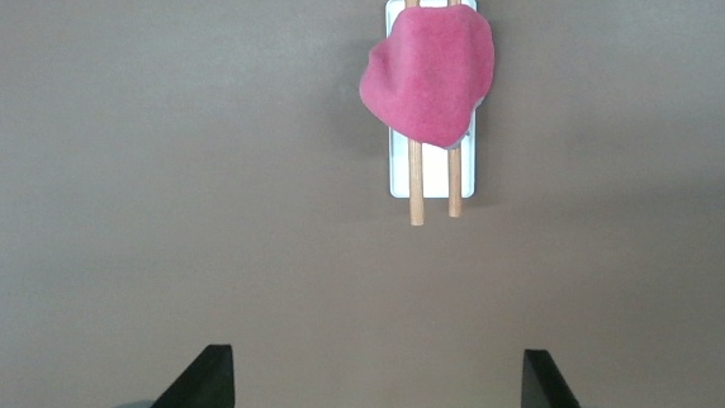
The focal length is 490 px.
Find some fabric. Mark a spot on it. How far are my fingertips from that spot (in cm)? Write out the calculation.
Where the fingertips would meet: pixel (378, 377), depth ≈ 16.4 cm
Fabric: pixel (426, 79), depth ≈ 47.2 cm
Ahead = object depth − fingertip depth = 47.2 − 16.4 = 30.8 cm
Right of the fingertips ≈ 2.7 cm
Down from the fingertips ≈ -17.0 cm
Total distance = √(ahead² + right² + down²) = √(30.8² + 2.7² + (-17.0)²) = 35.3 cm
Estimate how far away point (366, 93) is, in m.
0.50
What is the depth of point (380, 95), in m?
0.49
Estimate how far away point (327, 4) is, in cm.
58.9
